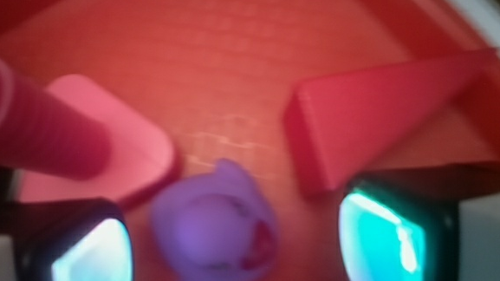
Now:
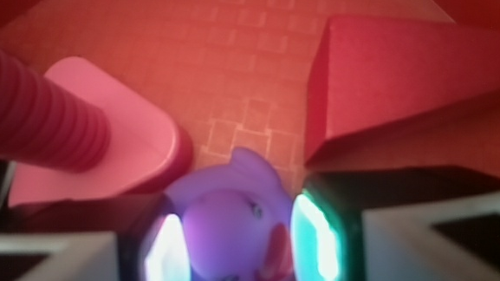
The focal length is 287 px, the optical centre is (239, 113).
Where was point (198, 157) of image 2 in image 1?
[187, 166]
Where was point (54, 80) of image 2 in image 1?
[57, 95]
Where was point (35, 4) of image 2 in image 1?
[29, 18]
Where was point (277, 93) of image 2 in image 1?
[256, 110]
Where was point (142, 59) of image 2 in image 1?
[135, 76]
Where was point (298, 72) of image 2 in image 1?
[274, 93]
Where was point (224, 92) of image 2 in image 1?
[210, 108]
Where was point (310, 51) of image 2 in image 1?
[284, 75]
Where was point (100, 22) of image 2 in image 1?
[95, 40]
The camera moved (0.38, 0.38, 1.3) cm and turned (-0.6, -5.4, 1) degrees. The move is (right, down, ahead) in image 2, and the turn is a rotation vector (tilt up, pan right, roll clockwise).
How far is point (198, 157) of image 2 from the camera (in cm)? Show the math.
Match in image 1: (187, 166)
Lens distortion: small
Corrected for the turn = (187, 166) rotated by (0.6, 5.4, -1) degrees = (216, 163)
Parallax in x = 216 - 198 = 18 px
Pixels from centre = 216 - 239 = -23 px
Depth = (focal length · move right - pixels from centre · move ahead) / parallax = (287 · 0.38 - (-23) · 1.3) / 18 = (109.06 - (-29.9)) / 18 = 138.96 / 18 = 7.7 cm
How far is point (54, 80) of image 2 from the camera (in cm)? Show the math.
Match in image 1: (57, 95)
Lens distortion: too large to triangulate
Depth by eye ≈ 7.9 cm
